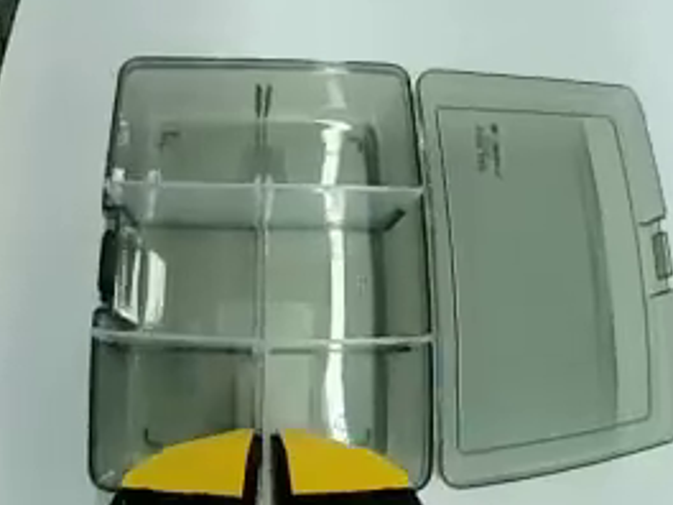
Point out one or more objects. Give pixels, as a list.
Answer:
- thin clear divider (268, 360)
- clear compartment box (268, 274)

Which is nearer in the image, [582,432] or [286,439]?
[286,439]

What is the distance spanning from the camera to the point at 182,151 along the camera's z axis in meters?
0.233

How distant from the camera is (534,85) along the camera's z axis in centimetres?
22.4

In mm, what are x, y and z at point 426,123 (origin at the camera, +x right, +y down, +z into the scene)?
(38, -52, 215)

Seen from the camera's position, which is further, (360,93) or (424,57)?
(424,57)

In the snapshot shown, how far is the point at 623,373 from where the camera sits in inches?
8.18

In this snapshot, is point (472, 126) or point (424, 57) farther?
point (424, 57)

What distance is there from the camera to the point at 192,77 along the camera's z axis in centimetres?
20.3

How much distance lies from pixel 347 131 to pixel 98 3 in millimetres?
152

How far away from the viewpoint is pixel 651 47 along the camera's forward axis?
304 millimetres

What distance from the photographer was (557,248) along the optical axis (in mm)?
217

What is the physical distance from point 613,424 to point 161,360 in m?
0.191

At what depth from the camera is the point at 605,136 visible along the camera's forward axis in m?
0.232

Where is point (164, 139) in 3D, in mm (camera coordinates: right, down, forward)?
(-78, -51, 233)

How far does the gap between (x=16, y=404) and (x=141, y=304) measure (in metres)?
0.073

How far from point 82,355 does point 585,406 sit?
210 mm

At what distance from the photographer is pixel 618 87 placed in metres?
0.229
